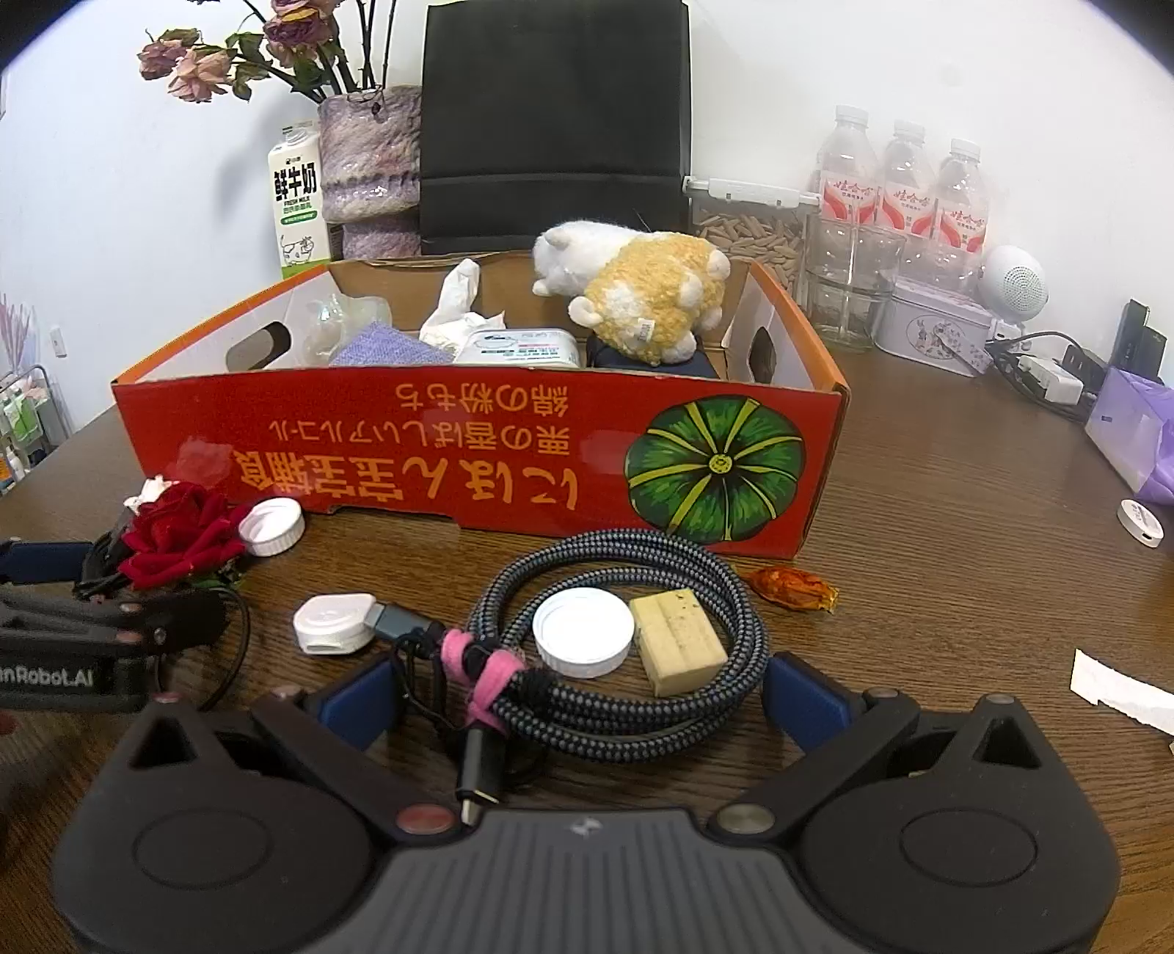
Using the white lid @ (x=585, y=627) as the origin, is the plush toy @ (x=662, y=286) up or down along the image's vertical axis?
Up
The red rose @ (x=181, y=534) stays put; if you carried the yellow block @ (x=682, y=654) there, would you move it right or left across the image?
Left
The white lid @ (x=585, y=627): which way does the red rose @ (x=181, y=534) have to move to get there, right or left?
Right
Relative to where the white lid @ (x=585, y=627) is, is the plush toy @ (x=662, y=286) farther from the lens or closer to it?
Farther
Does the white lid @ (x=585, y=627) have a width above 13 mm? Reply YES or NO.
YES
